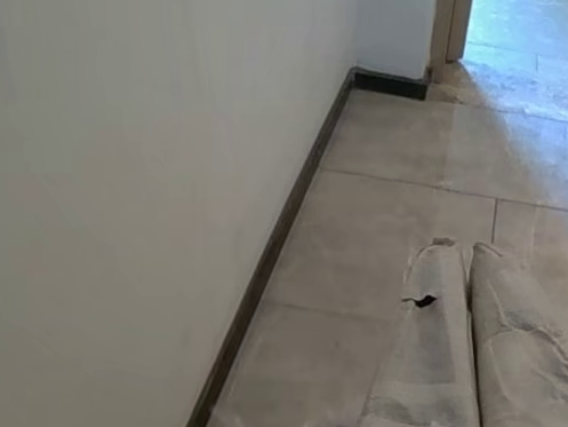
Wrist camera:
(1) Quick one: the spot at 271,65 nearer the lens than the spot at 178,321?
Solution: Nope.
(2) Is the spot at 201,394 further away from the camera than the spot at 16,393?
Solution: Yep.
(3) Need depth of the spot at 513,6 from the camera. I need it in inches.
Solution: 88.1
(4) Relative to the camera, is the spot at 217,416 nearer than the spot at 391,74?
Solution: Yep.
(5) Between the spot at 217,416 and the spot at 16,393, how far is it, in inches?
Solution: 19.2
